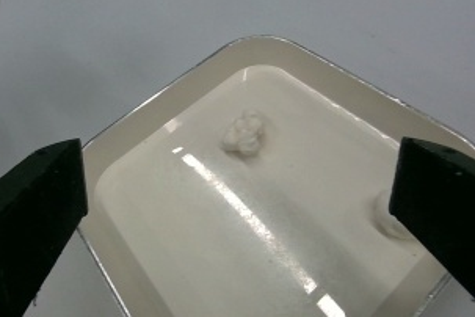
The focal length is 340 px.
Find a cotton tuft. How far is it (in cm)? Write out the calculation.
Location: (246, 132)
Edges: (240, 154), (246, 113)
Span in pixels = √((246 − 240)² + (154 − 113)²) = 41 px
True span ≈ 2.2 cm
Distance from the camera = focal length × true span ÷ span in pixels = 340 × 2.2 ÷ 41 = 18.2 cm
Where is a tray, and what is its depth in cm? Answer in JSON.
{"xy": [149, 107], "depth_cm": 19.0}
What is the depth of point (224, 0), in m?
0.265
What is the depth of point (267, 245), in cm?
14.7
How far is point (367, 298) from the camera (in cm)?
12.7
